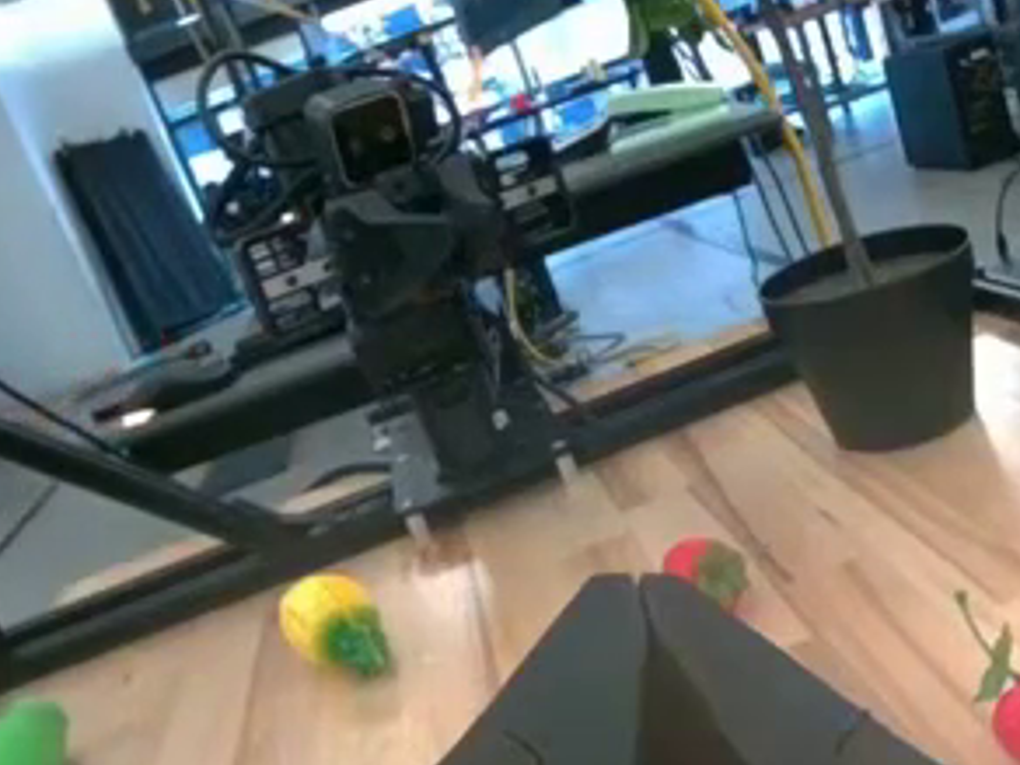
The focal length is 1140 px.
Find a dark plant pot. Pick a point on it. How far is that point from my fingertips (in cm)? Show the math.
Where the fingertips would meet: pixel (651, 608), depth ≈ 10.9 cm
Dark plant pot: pixel (875, 337), depth ≈ 59.1 cm
Ahead = object depth − fingertip depth = 59.1 − 10.9 = 48.2 cm
Right of the fingertips ≈ 16.3 cm
Down from the fingertips ≈ -5.9 cm
Total distance = √(ahead² + right² + down²) = √(48.2² + 16.3² + (-5.9)²) = 51.2 cm
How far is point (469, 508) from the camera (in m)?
0.764
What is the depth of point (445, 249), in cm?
55.4
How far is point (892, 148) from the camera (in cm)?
586.3
